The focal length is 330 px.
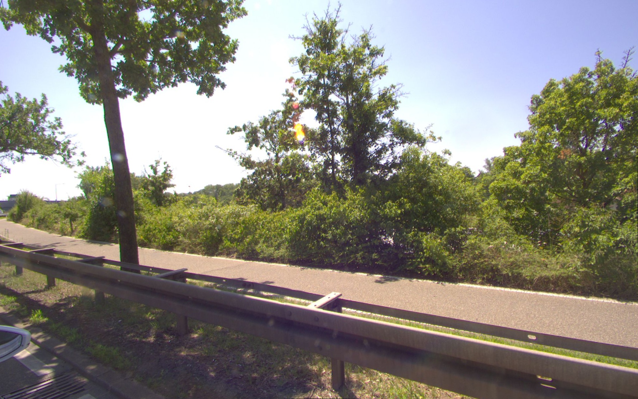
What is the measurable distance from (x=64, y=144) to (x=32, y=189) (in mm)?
21040

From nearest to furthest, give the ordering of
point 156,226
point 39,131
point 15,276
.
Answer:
point 15,276
point 156,226
point 39,131

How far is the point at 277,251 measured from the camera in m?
7.62

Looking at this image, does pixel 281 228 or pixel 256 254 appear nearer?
pixel 256 254

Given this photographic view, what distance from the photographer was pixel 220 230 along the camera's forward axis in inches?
374

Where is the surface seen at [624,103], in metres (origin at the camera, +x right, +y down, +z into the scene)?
(5.46, -1.75, 5.84)

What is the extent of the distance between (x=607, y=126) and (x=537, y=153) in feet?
5.23

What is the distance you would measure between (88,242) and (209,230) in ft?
21.3

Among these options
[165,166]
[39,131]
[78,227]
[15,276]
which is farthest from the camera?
[165,166]

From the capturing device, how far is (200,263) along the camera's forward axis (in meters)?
7.85

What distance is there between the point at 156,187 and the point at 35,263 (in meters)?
15.8

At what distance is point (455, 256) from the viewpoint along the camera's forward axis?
573cm

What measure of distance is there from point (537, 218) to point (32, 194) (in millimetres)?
37166

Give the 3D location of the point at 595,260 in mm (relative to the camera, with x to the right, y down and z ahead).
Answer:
(3824, 730, 4520)

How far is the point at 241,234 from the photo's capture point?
9.40m

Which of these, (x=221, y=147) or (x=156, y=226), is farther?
(x=221, y=147)

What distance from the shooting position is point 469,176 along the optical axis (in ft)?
24.0

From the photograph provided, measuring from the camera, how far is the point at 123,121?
5.48 m

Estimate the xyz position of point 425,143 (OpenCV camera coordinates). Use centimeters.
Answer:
(239, -134, 733)

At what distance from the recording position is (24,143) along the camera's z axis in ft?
39.1

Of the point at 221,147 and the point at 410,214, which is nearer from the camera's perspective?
the point at 410,214

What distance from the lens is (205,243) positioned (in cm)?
941

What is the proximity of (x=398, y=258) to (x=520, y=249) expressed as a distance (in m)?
1.96
